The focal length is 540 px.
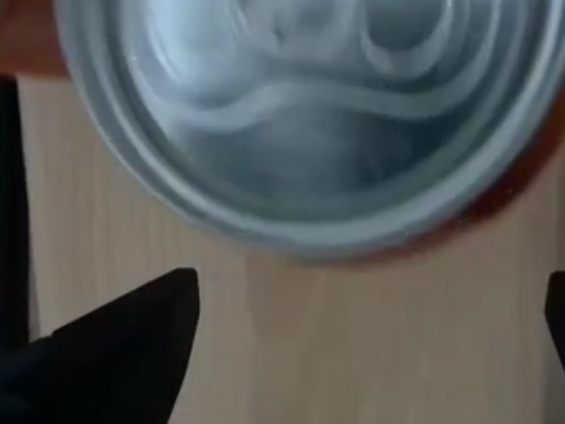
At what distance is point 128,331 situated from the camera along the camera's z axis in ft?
0.259

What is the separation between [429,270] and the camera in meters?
0.169

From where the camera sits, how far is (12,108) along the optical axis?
0.825 feet

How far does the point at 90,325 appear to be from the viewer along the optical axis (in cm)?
8.2

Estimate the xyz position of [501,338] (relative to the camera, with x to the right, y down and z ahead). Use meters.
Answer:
(0.069, 0.040, 0.166)

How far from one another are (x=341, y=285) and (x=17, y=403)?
0.129 m

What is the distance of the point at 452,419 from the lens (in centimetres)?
17.4

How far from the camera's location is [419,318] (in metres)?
0.173

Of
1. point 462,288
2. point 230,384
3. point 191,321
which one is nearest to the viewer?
point 191,321

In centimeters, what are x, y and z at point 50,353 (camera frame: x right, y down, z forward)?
(-3.0, 1.8, 7.2)

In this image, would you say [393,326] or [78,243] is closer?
[393,326]

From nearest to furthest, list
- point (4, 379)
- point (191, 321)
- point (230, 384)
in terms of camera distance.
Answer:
point (4, 379) < point (191, 321) < point (230, 384)

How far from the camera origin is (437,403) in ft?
0.574

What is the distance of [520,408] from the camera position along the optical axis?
167 mm

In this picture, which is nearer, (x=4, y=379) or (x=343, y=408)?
(x=4, y=379)

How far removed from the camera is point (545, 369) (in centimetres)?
16.4

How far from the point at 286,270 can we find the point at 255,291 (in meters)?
0.014

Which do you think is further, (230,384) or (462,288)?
(230,384)

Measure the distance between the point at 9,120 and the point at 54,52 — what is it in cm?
13.3

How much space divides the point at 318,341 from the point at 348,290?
2.1 cm

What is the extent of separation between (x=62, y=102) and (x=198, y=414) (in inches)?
4.94

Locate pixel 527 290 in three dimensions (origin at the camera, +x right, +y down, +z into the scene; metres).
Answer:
(0.076, 0.024, 0.161)

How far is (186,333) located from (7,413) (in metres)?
0.047
